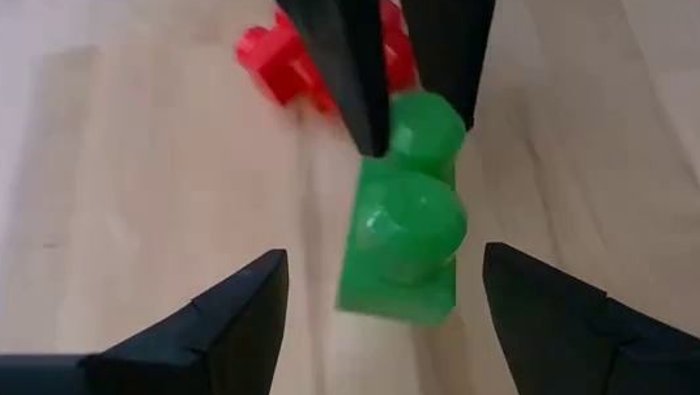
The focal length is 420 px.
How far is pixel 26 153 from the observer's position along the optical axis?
270 mm

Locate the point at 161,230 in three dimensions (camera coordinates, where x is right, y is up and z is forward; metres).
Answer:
(-0.106, -0.019, 0.234)

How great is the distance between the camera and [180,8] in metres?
0.295

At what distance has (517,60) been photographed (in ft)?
0.776

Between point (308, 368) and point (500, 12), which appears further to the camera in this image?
point (500, 12)

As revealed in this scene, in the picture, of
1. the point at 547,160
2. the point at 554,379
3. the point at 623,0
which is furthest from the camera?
the point at 623,0

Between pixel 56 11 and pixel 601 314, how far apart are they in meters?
0.397

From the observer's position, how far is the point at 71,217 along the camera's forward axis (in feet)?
0.809

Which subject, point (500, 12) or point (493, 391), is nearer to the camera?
point (493, 391)

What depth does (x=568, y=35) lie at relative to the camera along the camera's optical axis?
0.778 feet

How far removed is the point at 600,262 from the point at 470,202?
6.2 centimetres

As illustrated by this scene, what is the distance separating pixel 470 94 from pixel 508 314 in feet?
0.213

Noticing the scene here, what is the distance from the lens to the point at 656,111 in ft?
0.701

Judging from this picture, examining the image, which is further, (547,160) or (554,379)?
(547,160)

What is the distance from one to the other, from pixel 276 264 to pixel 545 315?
0.182 ft

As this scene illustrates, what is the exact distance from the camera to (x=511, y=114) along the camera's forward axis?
0.226 m

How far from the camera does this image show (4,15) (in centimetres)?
32.5

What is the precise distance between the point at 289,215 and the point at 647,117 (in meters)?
0.187

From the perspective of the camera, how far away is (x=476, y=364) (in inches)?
7.30

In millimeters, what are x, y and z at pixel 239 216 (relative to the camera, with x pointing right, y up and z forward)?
(-60, -10, 229)

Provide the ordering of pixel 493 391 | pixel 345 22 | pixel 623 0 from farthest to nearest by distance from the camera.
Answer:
1. pixel 623 0
2. pixel 493 391
3. pixel 345 22

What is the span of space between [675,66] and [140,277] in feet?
0.993

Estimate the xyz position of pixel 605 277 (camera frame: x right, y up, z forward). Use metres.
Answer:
(0.113, -0.036, 0.190)
